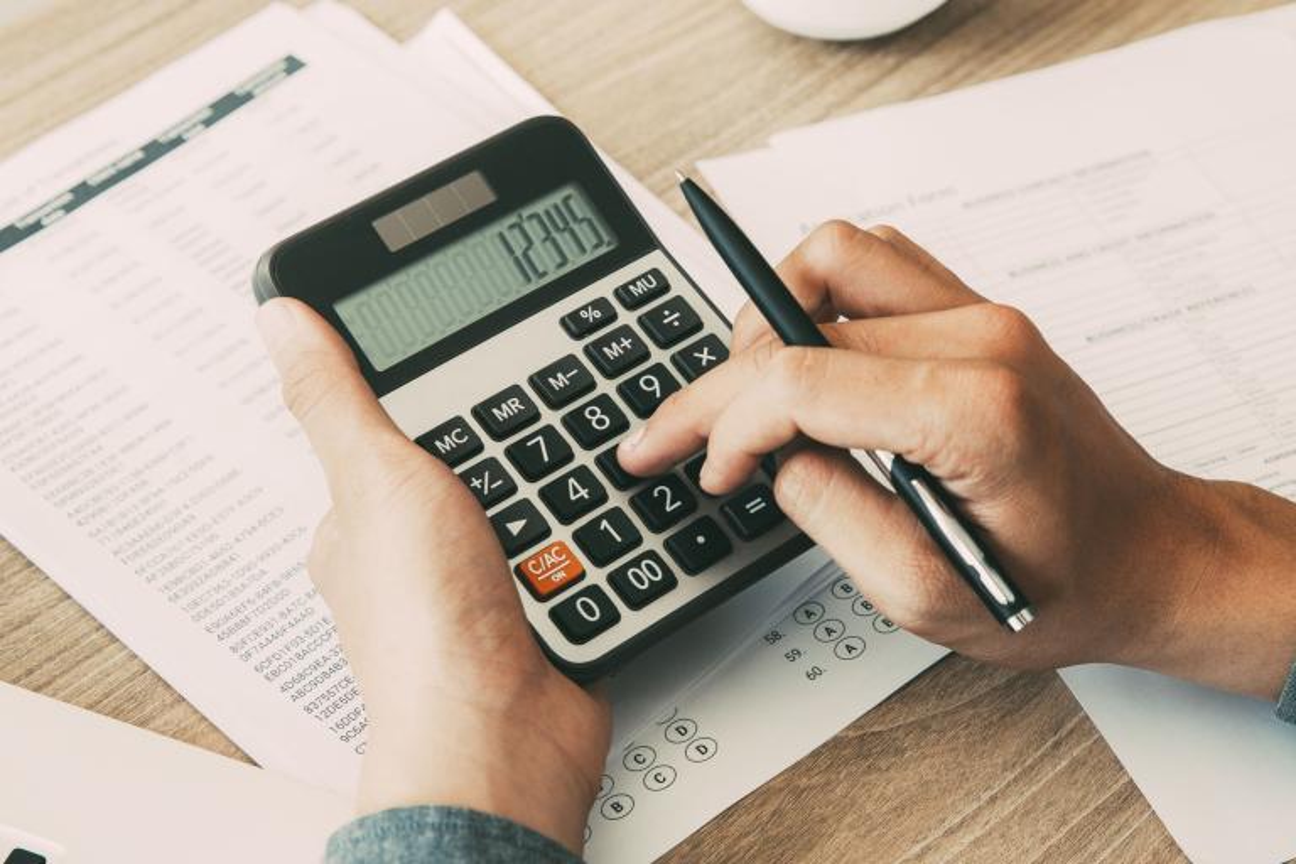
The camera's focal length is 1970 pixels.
At what distance from the camera does the calculator at pixel (542,380) appear?
=> 54.3 centimeters.
Seen from the camera, which is farther off, the black pen at pixel (888,464) or the point at (1031,184)?
=> The point at (1031,184).
depth of the point at (407,529)
=> 47.8 centimeters.
What's the spatial distance between the calculator at pixel (542,380) and the black pen at pixel (888,464)?
=> 11.3 centimeters.
How far does the camera sit from the point at (598,95)?
=> 65.2 centimeters.
